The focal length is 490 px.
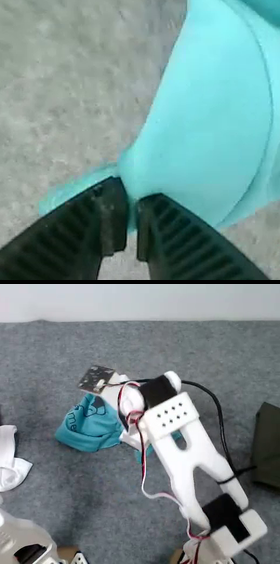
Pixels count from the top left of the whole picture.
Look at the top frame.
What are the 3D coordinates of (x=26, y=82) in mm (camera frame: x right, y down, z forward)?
(-53, -27, 229)

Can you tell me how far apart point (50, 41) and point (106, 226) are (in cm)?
12.5

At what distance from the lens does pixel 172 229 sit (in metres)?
0.116

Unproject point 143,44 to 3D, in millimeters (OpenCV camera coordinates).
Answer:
(1, -44, 223)

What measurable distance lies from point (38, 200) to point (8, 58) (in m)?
0.074

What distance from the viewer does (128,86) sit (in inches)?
9.07

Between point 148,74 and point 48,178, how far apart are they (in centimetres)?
7.4

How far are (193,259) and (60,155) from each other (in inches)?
5.89

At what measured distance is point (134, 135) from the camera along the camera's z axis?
240 mm

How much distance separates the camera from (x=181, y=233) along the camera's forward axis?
0.373ft

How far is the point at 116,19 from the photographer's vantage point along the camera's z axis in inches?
8.58

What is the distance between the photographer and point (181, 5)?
0.709 feet

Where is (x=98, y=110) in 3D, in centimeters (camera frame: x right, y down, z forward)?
(-2.0, -1.4, 23.5)

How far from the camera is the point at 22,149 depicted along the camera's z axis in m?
0.242

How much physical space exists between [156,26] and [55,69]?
0.051 metres

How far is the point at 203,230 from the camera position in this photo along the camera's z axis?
0.371ft

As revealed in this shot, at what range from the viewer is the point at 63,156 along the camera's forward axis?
24.4 cm

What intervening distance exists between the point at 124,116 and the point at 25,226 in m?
0.080
